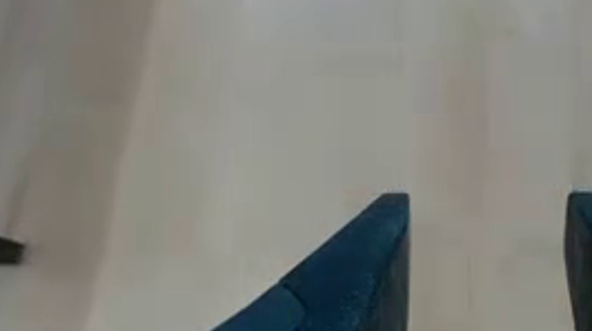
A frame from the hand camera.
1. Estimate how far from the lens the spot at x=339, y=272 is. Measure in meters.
About 0.079 meters.
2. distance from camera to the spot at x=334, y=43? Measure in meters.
About 0.393 meters.
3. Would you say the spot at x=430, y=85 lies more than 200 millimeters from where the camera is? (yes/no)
Yes.
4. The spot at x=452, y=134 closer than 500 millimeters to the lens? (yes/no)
Yes.
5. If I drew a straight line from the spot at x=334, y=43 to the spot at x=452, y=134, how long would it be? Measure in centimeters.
About 8.2 centimeters.
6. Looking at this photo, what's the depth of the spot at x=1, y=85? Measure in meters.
About 0.412 meters.
